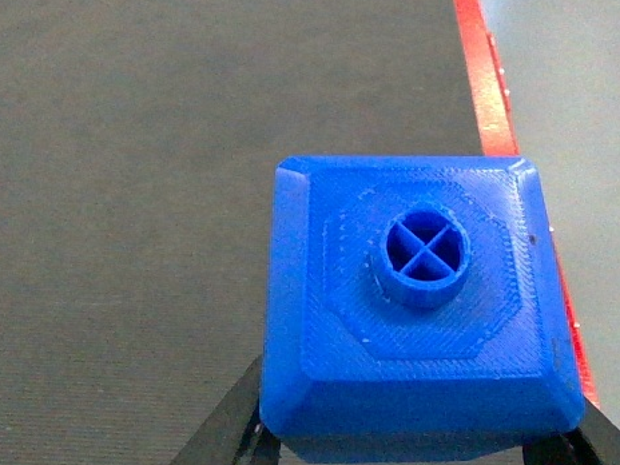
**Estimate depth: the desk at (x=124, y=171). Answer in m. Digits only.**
0.45

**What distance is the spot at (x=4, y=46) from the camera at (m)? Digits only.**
0.61

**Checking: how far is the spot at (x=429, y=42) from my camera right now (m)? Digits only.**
0.58

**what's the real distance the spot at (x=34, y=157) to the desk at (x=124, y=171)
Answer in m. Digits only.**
0.08

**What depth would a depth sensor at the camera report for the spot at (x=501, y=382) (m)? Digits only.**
0.07

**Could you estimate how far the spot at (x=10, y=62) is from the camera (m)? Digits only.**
0.58

